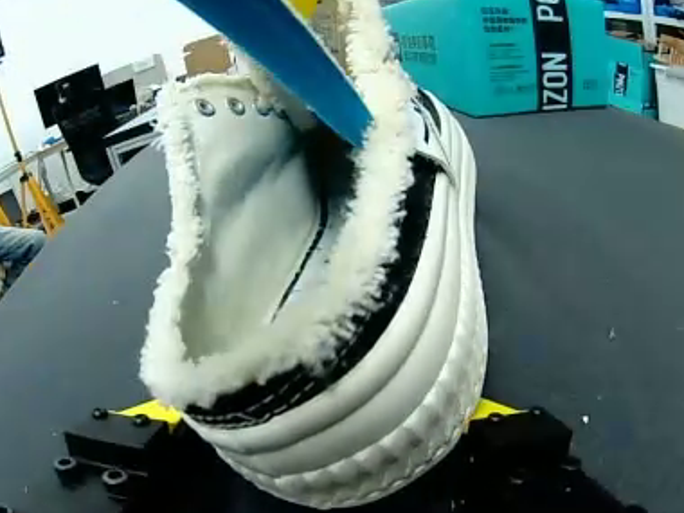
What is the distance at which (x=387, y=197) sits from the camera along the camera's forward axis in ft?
0.224

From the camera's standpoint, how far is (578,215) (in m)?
0.184

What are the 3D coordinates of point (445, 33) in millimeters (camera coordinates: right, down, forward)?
(122, -251, 366)

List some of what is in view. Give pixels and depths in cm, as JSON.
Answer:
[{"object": "shoe", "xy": [342, 384], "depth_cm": 6.0}]

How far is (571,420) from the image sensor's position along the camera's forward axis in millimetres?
91

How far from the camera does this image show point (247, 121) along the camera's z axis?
94 millimetres

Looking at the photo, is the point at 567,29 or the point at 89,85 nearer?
the point at 567,29

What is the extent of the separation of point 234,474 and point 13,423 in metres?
0.116

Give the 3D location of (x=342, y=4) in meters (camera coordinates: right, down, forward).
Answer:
(0.002, -0.081, 0.103)

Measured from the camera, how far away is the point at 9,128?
1906 mm

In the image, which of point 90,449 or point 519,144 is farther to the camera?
point 519,144

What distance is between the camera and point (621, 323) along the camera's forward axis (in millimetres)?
116

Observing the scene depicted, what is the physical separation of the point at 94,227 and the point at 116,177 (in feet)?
0.581

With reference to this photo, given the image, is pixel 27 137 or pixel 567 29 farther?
pixel 27 137

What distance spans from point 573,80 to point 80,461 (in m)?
0.525

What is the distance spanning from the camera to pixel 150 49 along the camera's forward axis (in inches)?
105.74

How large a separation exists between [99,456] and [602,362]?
14.7 centimetres

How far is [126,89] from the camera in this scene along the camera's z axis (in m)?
2.649
